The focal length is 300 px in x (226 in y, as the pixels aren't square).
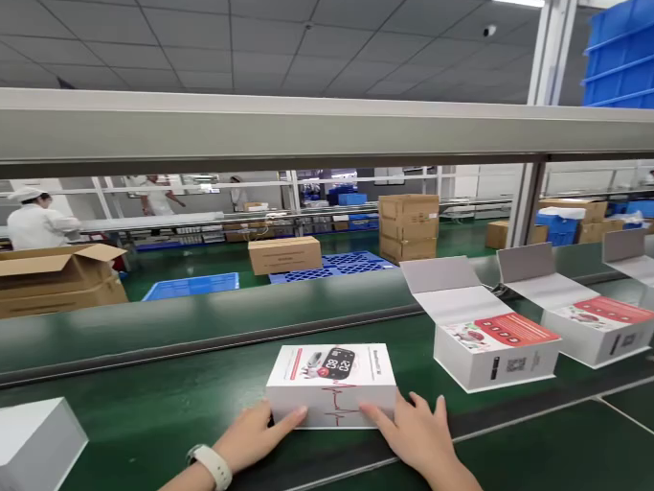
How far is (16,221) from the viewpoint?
2.305m

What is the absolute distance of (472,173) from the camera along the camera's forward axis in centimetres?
532.2

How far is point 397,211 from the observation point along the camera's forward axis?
9.514 ft

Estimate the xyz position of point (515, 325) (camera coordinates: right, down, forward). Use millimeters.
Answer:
(321, 181, 489)

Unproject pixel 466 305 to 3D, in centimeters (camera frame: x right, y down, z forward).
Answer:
(27.2, 15.4, 56.5)

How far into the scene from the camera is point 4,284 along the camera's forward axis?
1.794m

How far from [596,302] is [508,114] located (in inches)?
23.14

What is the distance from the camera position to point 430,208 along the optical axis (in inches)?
113.15

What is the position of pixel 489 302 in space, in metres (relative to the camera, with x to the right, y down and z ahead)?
(0.325, 0.151, 0.578)

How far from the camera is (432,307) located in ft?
1.835

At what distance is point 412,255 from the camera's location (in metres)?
3.000

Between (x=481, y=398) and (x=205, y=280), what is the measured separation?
1.388m

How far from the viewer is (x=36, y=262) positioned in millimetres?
1776

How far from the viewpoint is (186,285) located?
1.549 m
